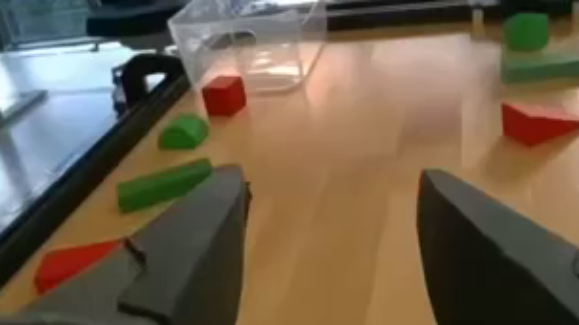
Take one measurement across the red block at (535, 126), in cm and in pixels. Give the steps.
Real size ≈ 5.1 cm
Endpoints: (503, 123), (574, 130)
Size in pixels = √((574 − 503)² + (130 − 123)²) = 71 px
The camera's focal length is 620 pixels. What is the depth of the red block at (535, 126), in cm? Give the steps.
Distance = focal length × real size / size in pixels = 620 × 5.1 / 71 = 44.5 cm
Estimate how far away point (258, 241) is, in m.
0.405
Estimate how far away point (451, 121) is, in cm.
51.3
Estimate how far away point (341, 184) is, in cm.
45.3
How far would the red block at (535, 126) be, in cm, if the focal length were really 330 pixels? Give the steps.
Distance = focal length × real size / size in pixels = 330 × 5.1 / 71 = 23.7 cm
